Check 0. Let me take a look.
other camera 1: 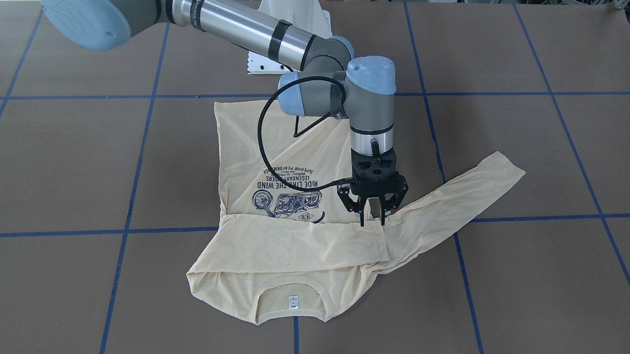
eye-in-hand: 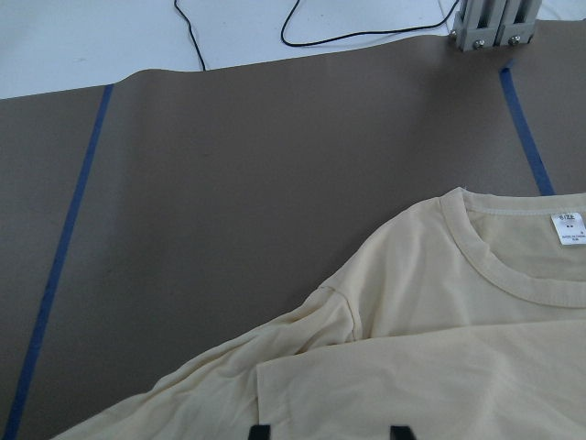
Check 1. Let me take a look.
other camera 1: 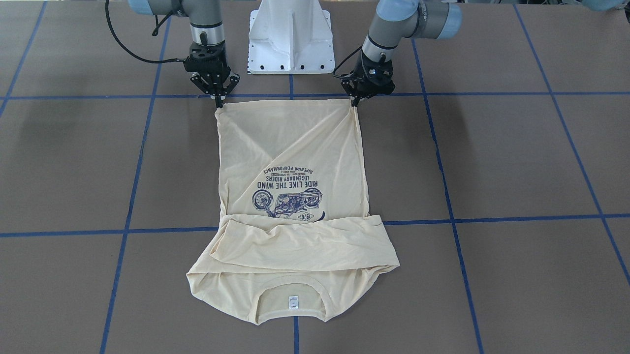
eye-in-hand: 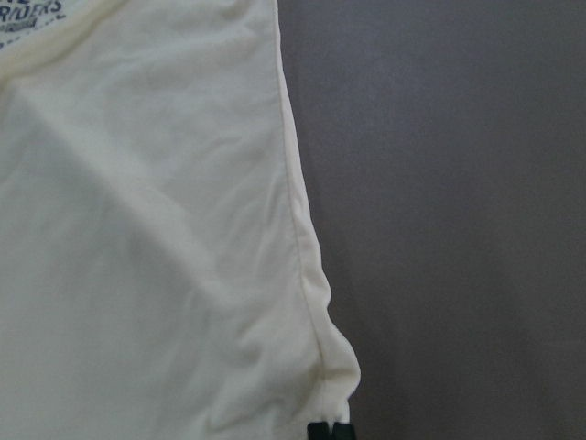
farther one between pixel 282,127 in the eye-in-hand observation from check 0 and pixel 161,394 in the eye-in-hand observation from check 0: pixel 282,127 in the eye-in-hand observation from check 0
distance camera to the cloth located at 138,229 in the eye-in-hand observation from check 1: 19 centimetres
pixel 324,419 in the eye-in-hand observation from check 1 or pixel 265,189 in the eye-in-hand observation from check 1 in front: pixel 324,419 in the eye-in-hand observation from check 1
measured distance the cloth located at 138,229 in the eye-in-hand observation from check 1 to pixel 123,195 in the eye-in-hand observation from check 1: 2 centimetres
